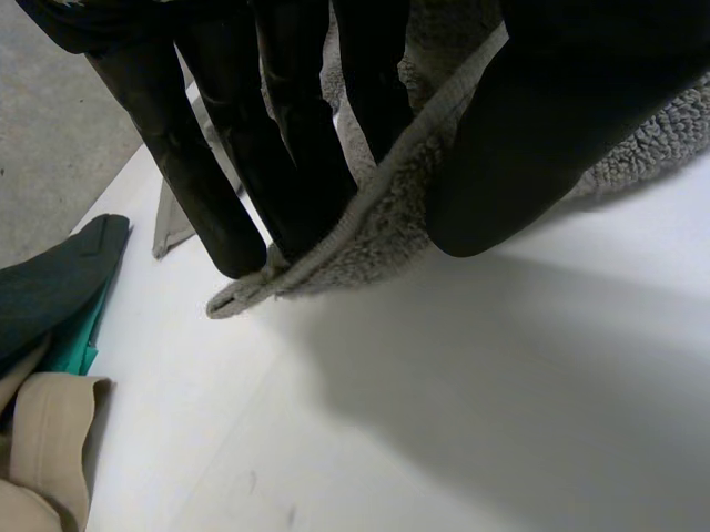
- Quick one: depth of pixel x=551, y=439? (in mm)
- 119 millimeters.
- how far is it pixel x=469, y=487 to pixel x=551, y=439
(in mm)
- 27 millimeters.
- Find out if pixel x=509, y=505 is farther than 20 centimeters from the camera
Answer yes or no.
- No.
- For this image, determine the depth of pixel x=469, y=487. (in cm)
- 12.4 centimeters.
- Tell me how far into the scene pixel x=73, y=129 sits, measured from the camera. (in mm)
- 571 millimeters.
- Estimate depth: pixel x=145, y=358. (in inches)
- 10.0 inches.
